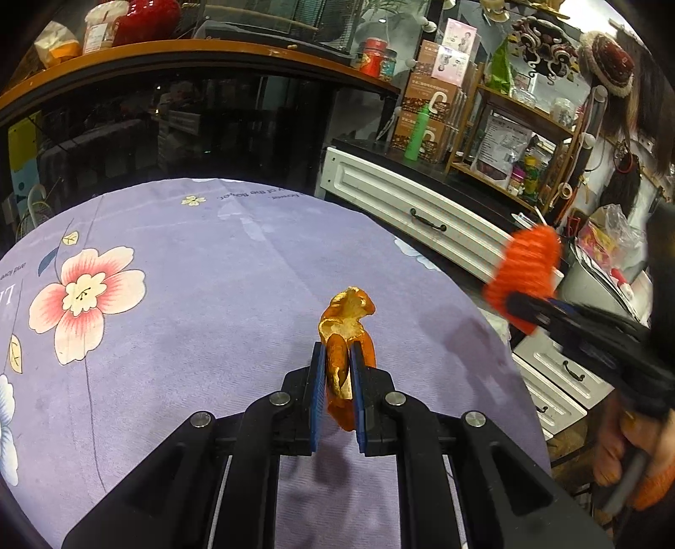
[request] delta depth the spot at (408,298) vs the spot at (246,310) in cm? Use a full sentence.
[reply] The spot at (408,298) sits deeper in the scene than the spot at (246,310), by 5.7cm.
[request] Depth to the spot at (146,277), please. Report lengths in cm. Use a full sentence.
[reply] The z-distance from the camera to the spot at (146,277) is 20.5cm.
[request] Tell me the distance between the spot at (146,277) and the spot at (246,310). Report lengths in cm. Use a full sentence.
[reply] The spot at (146,277) and the spot at (246,310) are 11.6cm apart.
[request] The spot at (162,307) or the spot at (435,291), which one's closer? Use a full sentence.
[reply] Comparing the spot at (435,291) with the spot at (162,307), the nearer to the camera is the spot at (162,307).
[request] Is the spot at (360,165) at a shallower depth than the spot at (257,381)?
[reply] No
